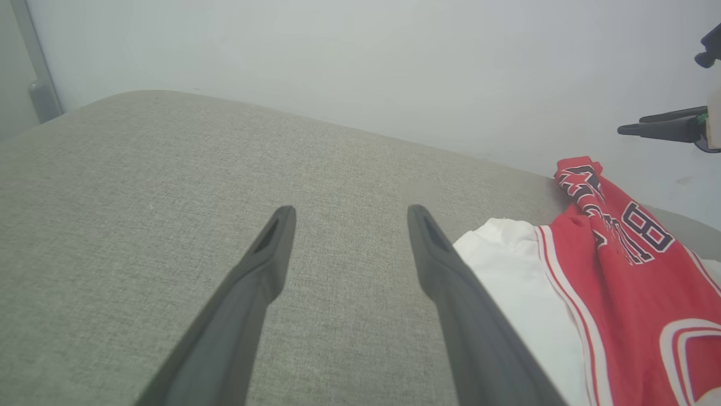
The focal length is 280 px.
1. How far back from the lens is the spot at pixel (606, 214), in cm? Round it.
approximately 31cm
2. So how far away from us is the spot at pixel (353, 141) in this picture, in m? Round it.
approximately 0.38m
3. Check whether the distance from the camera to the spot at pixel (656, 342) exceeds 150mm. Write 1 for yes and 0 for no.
1
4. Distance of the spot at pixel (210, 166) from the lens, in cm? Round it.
approximately 26cm
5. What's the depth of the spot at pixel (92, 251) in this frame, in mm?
approximately 177mm
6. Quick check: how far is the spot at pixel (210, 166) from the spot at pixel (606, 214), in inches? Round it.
approximately 17in
